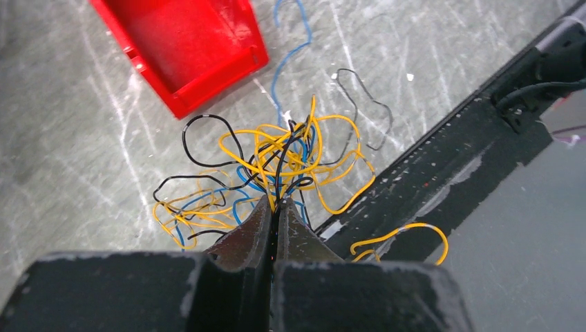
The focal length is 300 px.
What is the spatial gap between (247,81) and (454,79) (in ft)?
0.933

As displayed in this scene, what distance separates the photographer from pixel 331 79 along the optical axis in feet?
1.233

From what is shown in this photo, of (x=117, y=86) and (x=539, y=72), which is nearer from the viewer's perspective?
(x=117, y=86)

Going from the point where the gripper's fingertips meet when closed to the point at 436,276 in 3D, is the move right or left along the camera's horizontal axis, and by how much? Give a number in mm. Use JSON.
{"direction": "right", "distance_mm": 22}

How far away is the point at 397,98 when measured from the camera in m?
0.393

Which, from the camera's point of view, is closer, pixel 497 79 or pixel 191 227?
pixel 191 227

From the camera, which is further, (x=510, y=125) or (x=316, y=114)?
(x=510, y=125)

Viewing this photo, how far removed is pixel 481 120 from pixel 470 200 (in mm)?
114

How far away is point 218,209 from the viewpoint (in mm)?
343

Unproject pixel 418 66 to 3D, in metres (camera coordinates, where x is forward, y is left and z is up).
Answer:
(0.401, -0.170, 0.137)

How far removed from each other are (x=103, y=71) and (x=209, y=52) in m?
0.117

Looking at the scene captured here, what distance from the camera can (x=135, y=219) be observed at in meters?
0.326

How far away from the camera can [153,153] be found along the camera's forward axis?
332mm

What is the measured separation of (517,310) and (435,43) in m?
0.388

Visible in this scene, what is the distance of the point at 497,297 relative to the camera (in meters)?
0.407

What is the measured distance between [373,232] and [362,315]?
366 millimetres

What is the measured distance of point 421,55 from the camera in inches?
15.83

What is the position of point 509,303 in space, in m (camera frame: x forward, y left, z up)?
(0.411, -0.303, -0.188)

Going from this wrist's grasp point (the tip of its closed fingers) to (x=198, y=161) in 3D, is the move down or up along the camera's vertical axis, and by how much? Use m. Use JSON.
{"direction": "up", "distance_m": 0.025}

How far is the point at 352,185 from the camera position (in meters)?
0.376

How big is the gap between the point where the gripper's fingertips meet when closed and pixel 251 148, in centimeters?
21.3

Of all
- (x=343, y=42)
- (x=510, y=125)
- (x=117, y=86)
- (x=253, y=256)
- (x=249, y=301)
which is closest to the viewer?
(x=249, y=301)

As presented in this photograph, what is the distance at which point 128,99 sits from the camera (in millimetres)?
329

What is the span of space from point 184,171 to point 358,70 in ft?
0.817

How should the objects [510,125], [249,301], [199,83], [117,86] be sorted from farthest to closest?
[510,125] → [117,86] → [199,83] → [249,301]

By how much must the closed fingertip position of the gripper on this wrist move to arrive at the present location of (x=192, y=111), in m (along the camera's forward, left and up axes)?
(0.166, 0.100, 0.078)

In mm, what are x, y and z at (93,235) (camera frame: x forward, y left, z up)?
(317, 213, -73)
